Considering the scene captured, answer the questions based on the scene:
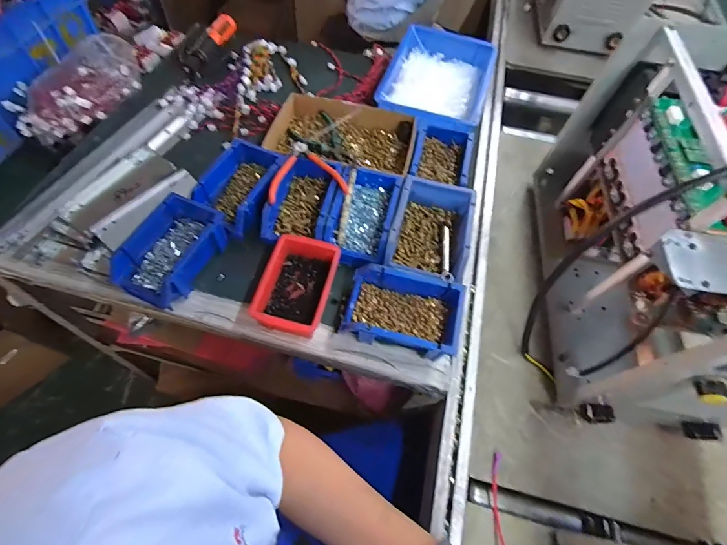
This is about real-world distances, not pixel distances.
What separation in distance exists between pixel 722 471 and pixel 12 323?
1.523 metres

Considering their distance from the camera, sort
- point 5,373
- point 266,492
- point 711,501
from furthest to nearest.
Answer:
point 5,373
point 711,501
point 266,492

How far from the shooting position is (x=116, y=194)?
1.891ft

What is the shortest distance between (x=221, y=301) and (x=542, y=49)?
106.1 cm

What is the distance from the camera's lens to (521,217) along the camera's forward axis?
0.709 m

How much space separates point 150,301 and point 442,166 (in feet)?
1.795

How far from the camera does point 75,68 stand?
2.280 feet

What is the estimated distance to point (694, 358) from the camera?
343mm

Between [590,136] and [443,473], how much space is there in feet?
1.922

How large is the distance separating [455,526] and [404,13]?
4.028 feet

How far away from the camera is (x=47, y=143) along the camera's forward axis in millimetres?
719

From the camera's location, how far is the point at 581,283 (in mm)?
640

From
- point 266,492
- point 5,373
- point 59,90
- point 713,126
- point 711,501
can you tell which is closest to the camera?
point 266,492

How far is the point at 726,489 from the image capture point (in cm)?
53.1

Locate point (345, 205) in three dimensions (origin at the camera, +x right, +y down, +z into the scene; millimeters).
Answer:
(-31, -111, 606)

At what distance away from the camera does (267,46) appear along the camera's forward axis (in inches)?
33.98

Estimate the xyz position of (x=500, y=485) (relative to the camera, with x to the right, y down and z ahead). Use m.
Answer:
(0.180, 0.281, 0.498)

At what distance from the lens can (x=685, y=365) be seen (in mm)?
355

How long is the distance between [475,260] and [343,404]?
0.400 m

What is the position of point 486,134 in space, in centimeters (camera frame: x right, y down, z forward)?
(27.9, -31.4, 83.6)

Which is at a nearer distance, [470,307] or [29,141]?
[470,307]

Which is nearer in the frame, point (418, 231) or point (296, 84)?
point (418, 231)

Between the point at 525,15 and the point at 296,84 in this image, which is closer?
the point at 296,84
